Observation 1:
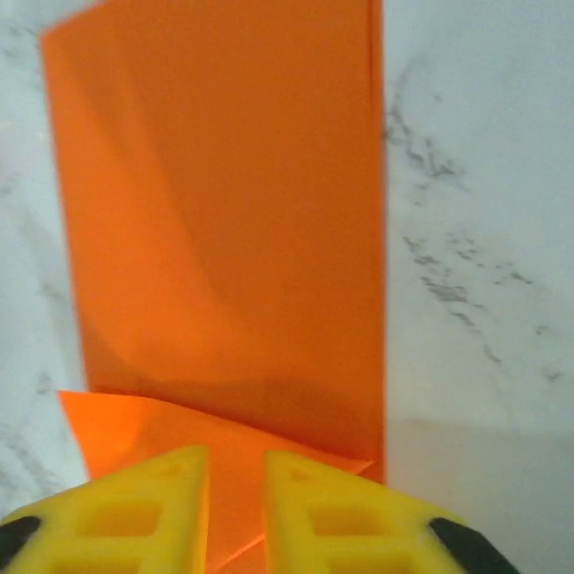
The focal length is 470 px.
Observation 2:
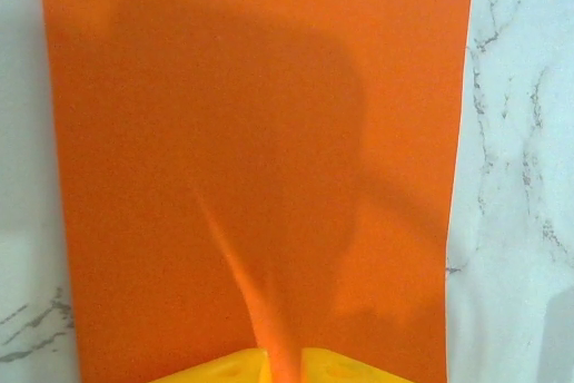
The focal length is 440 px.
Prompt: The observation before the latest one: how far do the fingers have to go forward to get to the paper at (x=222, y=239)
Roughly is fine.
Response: 3 centimeters

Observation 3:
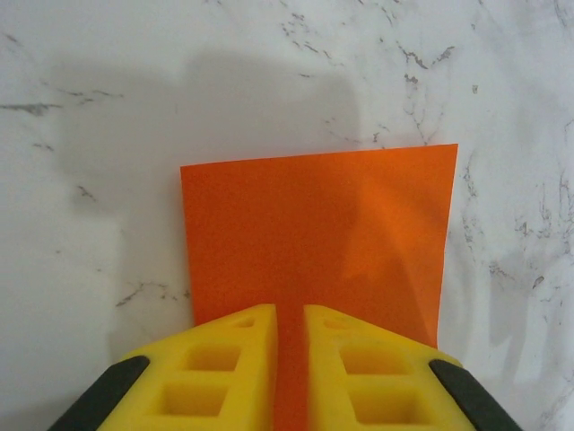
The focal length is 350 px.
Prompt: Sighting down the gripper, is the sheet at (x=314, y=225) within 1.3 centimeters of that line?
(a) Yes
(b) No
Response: (b)

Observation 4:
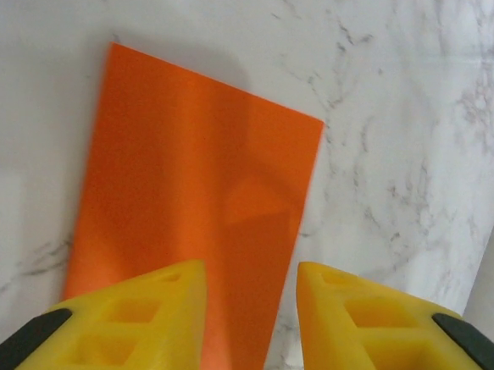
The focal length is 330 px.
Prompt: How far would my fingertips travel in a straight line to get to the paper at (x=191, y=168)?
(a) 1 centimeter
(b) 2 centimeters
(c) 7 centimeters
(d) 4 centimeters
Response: (d)

